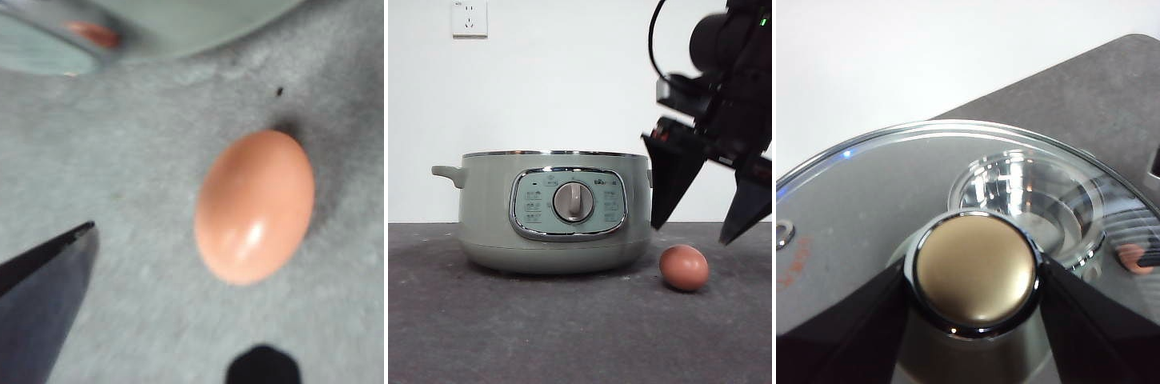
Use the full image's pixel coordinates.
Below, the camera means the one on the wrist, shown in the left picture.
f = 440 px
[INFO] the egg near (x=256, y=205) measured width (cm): 4.2
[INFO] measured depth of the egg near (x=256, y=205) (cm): 14.9
